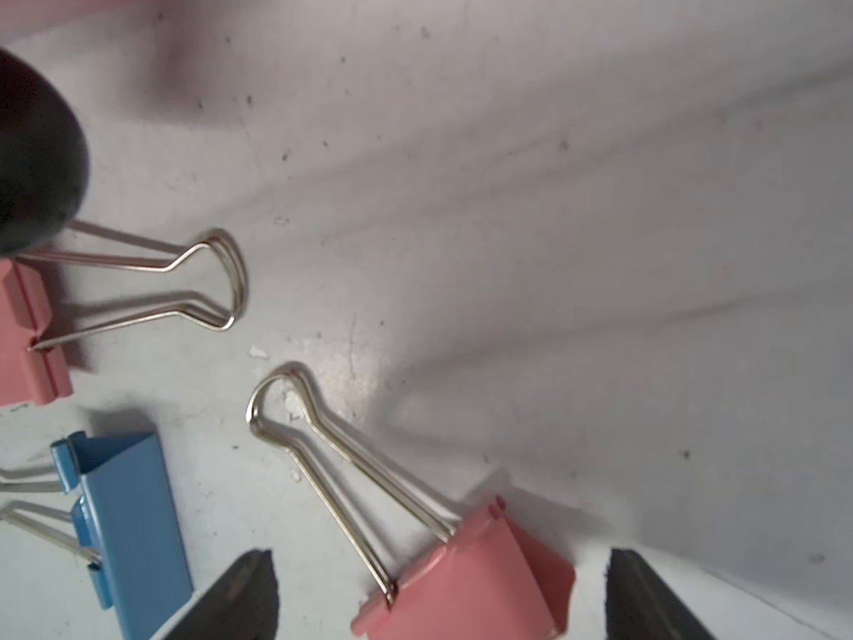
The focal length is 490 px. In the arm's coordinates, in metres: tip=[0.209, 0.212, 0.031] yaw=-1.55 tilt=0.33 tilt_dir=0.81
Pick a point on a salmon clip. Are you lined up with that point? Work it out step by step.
Salmon clip: at (462, 609)
Where the gripper would land: (455, 546)
Offset right in the image ≈ 0.002 m
Offset up in the image ≈ -0.011 m
Image right, in the arm's axes = (cos(yaw), sin(yaw)) = (cos(-1.55), sin(-1.55)) = (0.021, -1.000)
Image up, in the arm's axes = (-sin(yaw), cos(yaw)) = (1.000, 0.021)
Move = offset right · image right + offset up · image up = 0.002 · (0.021, -1.000) + (-0.011) · (1.000, 0.021) = (-0.011, -0.002) m
Target = tip + move = (0.209, 0.212) + (-0.011, -0.002) = (0.198, 0.210) m
Length of the move = √((-0.011)² + (-0.002)²) = 0.011 m
Lined up (within 0.02 m)? 0.011 < 0.02, so yes
